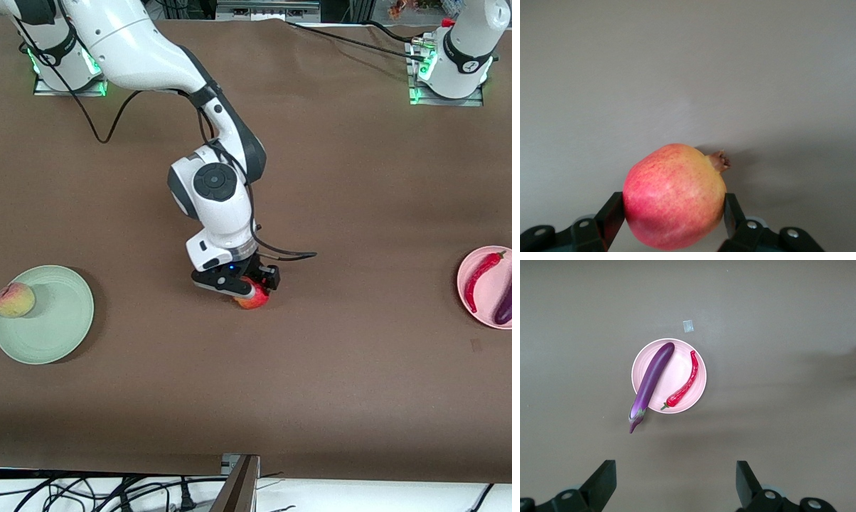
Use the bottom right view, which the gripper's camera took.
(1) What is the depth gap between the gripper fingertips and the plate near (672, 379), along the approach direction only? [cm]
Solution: 39.4 cm
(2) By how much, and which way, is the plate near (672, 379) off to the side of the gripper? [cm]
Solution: left by 3.7 cm
